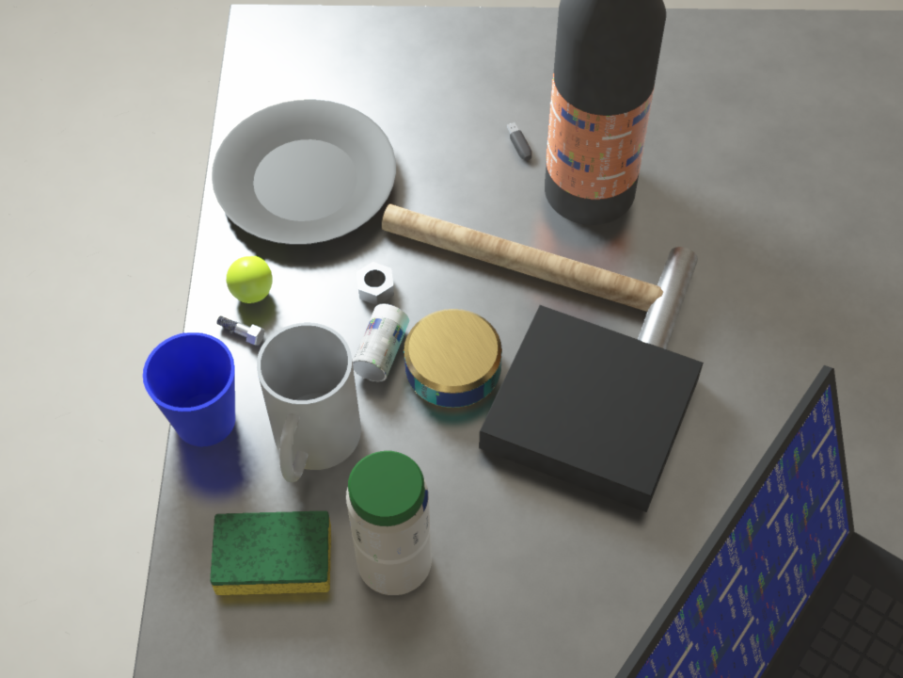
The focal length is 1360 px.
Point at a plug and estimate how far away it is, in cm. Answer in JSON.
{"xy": [519, 142], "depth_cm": 133.0}
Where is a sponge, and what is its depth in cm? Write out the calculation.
Position in the image: (271, 553)
Edge pixels: (212, 554), (330, 551)
Size in the image = sqrt((330 - 212)**2 + (554 - 551)**2) = 118 px
Actual size ~ 9.4 cm
Distance = focal length * actual size / size in the image = 1360 * 9.4 / 118 = 108.3 cm
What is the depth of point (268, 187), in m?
1.312
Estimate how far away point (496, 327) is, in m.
1.231
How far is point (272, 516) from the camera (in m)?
1.105
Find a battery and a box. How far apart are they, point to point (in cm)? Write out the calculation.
Battery: pixel (380, 343), depth ~ 118.5 cm
Box: pixel (591, 407), depth ~ 115.1 cm
Gap in the image plane ~ 18.7 cm
Depth gap = 118.5 - 115.1 = 3.4 cm
Straight-line distance = sqrt(gap in the image plane**2 + depth gap**2) = sqrt(18.7**2 + 3.4**2) = 19.0 cm
